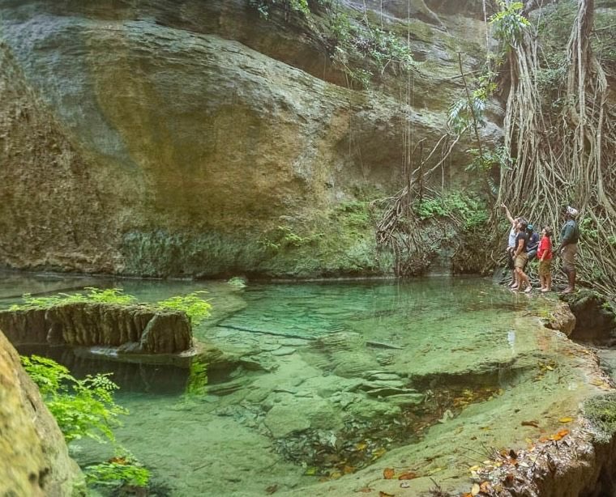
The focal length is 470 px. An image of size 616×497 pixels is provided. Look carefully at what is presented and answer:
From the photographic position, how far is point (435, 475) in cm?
197

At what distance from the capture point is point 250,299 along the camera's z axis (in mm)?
7172

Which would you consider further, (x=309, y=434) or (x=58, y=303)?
(x=58, y=303)

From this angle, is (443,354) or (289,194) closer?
(443,354)

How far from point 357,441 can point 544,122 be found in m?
11.3

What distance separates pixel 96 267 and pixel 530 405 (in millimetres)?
9485

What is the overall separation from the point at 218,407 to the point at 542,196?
9.44m

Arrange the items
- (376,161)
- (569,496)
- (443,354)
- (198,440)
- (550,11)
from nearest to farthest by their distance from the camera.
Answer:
(569,496) → (198,440) → (443,354) → (376,161) → (550,11)

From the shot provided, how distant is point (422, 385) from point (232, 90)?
7.73 m

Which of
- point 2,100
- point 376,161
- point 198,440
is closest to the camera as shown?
point 198,440

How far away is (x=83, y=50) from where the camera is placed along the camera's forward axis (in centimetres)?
881

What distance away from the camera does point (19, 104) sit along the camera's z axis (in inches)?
374

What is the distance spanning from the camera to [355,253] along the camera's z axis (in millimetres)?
10508

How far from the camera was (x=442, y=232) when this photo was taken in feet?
37.3

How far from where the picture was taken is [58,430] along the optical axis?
62.2 inches

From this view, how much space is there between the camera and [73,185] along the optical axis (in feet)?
32.6

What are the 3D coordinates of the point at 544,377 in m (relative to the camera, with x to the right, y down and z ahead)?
(1.65, 0.91, 3.27)

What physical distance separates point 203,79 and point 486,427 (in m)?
8.52

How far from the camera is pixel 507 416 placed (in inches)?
103

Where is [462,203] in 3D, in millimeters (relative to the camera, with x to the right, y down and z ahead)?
(3983, -1160, 12047)

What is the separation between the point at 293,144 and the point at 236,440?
8463 mm

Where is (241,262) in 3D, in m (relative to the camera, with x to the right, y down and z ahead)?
(-1.43, 0.30, 9.99)

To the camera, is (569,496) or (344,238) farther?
(344,238)
